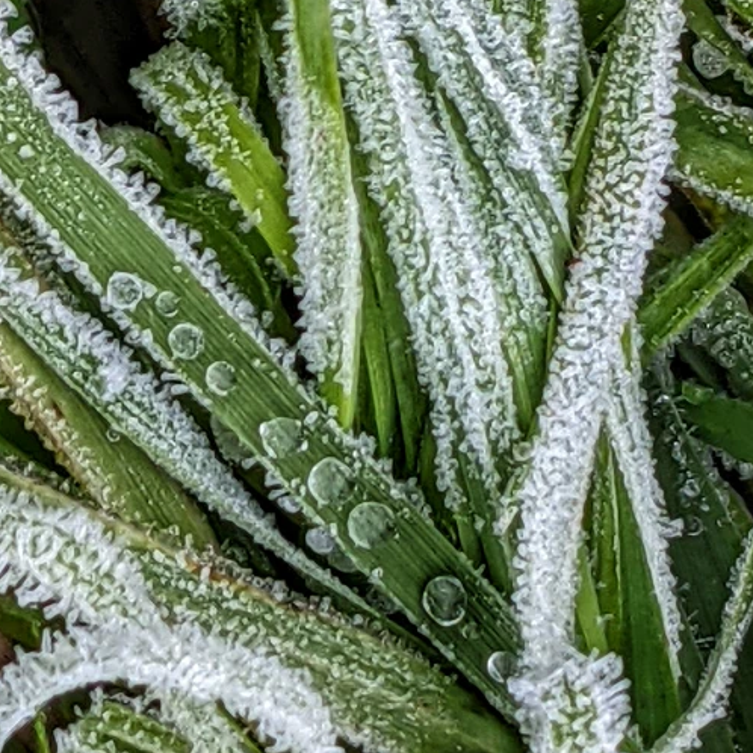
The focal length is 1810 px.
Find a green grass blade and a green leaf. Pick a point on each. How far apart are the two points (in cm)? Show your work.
Green grass blade: at (220, 139), depth ≈ 16.4 cm
Green leaf: at (696, 281), depth ≈ 16.8 cm
Offset in the image plane ≈ 4.5 cm
Depth offset = 16.8 − 16.4 = 0.4 cm
Distance = √(offset in the image plane² + depth offset²) = √(4.5² + 0.4²) = 4.5 cm
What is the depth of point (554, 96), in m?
0.165
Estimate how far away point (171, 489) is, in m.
0.160
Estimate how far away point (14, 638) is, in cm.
16.4
